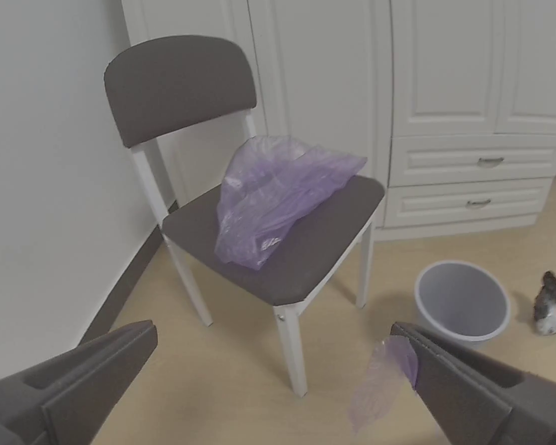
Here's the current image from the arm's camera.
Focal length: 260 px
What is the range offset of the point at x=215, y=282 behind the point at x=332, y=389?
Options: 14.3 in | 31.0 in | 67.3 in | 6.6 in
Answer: 14.3 in
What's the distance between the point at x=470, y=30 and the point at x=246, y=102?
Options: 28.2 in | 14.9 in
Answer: 28.2 in
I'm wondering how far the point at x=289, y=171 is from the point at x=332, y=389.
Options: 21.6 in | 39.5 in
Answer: 21.6 in
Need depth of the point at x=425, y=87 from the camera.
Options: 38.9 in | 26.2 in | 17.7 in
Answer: 26.2 in
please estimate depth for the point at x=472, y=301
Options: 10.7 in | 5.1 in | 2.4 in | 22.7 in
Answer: 22.7 in
